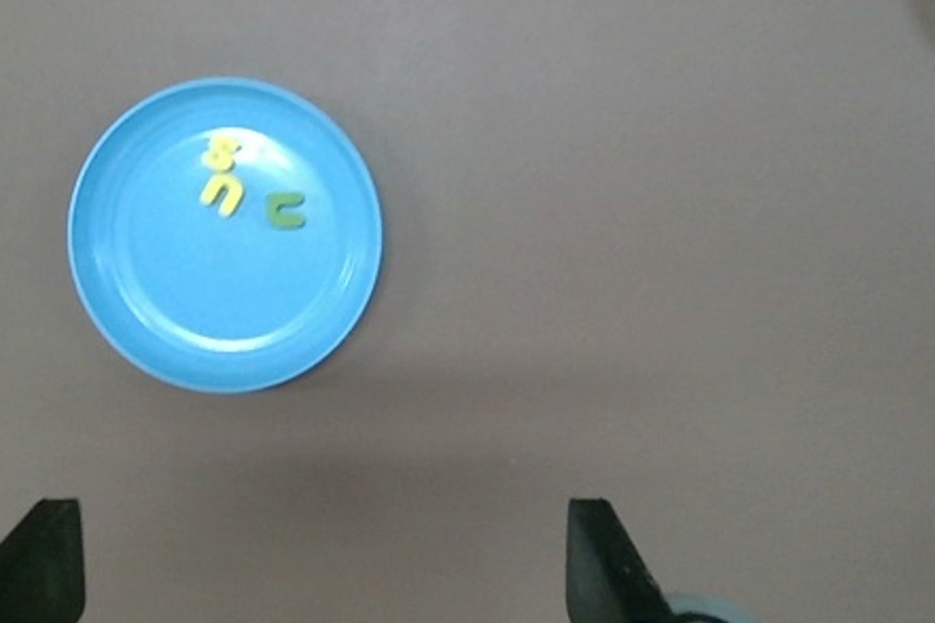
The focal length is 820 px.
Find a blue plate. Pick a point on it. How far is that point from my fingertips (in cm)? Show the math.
Where the fingertips would meet: pixel (328, 514), depth ~ 16.4 cm
Blue plate: pixel (183, 314), depth ~ 53.4 cm
Forward = object depth - fingertip depth = 53.4 - 16.4 = 37.0 cm
Right of the fingertips ~ -11.7 cm
Down from the fingertips ~ 1.0 cm
Straight-line distance = sqrt(forward**2 + right**2 + down**2) = sqrt(37.0**2 + (-11.7)**2 + 1.0**2) = 38.8 cm
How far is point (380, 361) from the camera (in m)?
0.543
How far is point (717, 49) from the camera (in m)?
0.537
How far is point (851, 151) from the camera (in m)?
0.539
